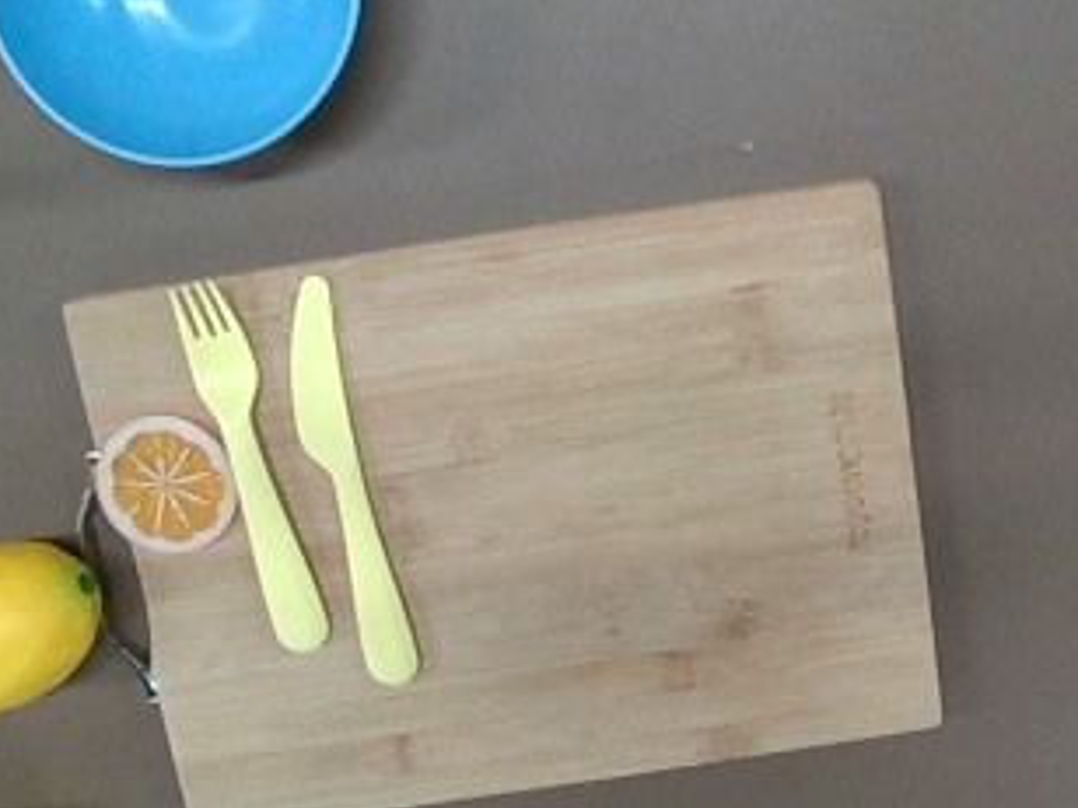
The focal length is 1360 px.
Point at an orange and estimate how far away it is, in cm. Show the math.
Location: (162, 466)
Edges: (96, 484), (229, 484)
Span in pixels = 229 - 96 = 133 px
Real span: about 5.4 cm
Distance = focal length * real span / span in pixels = 1360 * 5.4 / 133 = 55.2 cm
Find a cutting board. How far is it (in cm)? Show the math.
Location: (631, 421)
Edges: (136, 565), (909, 454)
Span in pixels = sqrt((909 - 136)^2 + (565 - 454)^2) = 781 px
Real span: about 32.3 cm
Distance = focal length * real span / span in pixels = 1360 * 32.3 / 781 = 56.2 cm
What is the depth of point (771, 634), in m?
0.57
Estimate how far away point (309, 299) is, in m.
0.54
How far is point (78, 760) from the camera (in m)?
0.59
